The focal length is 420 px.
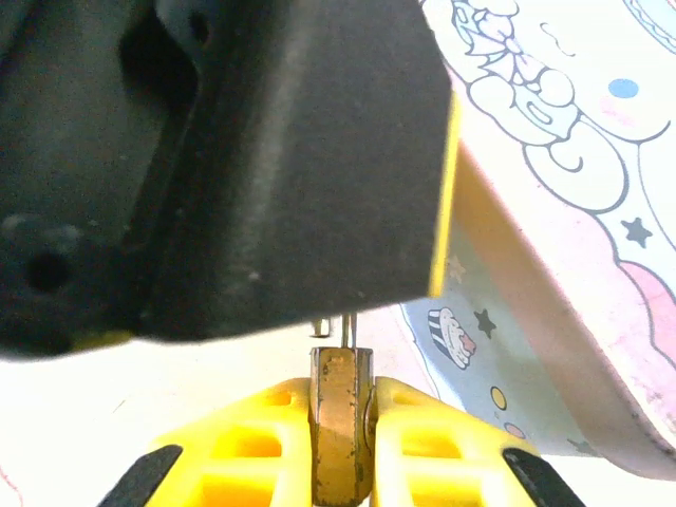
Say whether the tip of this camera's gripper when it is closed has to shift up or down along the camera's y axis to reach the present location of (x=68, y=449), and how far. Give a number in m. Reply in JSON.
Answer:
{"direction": "down", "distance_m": 0.019}

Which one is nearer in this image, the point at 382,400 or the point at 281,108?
the point at 281,108

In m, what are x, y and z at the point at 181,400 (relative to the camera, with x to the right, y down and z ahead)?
(-0.045, 0.043, 0.120)

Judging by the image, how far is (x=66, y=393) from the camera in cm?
11.6

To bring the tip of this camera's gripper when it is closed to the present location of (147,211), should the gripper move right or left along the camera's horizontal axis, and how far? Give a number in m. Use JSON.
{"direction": "left", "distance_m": 0.018}

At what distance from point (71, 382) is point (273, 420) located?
0.260 ft

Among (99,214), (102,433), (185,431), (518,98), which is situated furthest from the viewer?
(102,433)

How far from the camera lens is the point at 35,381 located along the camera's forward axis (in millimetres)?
116

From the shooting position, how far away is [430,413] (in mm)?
74

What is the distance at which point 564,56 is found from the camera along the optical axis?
0.321 feet

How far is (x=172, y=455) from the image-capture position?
62 mm

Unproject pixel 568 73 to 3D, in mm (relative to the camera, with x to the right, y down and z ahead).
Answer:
(54, -42, 96)

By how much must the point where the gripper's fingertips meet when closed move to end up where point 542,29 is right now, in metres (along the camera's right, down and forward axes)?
(0.049, -0.089, 0.007)

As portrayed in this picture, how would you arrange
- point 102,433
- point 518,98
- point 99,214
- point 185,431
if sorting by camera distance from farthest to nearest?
point 102,433 → point 518,98 → point 185,431 → point 99,214

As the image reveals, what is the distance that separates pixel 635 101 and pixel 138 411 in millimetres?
149

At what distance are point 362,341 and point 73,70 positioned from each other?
11.5 cm

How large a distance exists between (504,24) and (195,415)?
131 millimetres

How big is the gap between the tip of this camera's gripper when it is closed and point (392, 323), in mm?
49

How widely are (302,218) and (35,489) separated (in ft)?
0.40

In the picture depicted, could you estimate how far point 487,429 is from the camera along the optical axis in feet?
0.23

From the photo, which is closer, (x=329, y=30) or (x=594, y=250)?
(x=329, y=30)

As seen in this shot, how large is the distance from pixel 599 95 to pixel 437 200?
6.8 cm

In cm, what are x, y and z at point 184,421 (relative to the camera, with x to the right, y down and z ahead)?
(-4.3, 4.8, 11.8)

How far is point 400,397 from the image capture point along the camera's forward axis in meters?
0.08

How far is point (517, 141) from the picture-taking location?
0.276ft

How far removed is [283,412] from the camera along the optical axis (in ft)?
0.25

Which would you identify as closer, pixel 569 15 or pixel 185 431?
pixel 185 431
